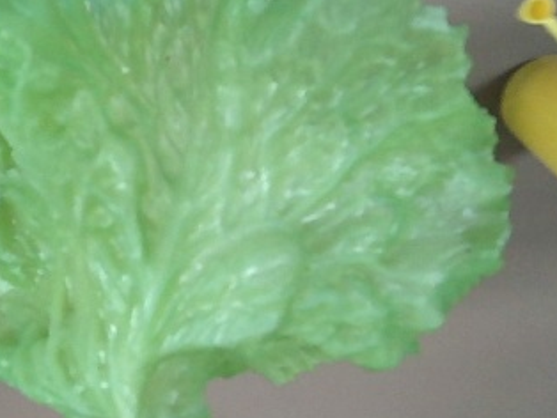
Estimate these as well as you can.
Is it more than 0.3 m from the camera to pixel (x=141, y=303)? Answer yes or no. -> no
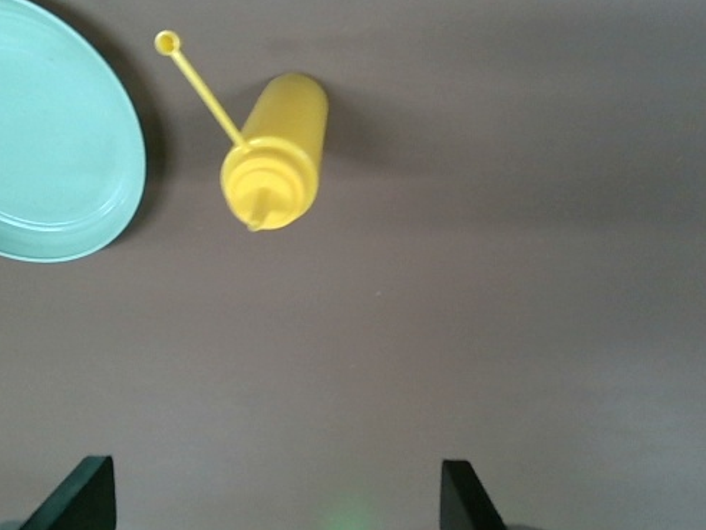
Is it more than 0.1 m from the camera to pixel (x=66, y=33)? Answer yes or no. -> yes
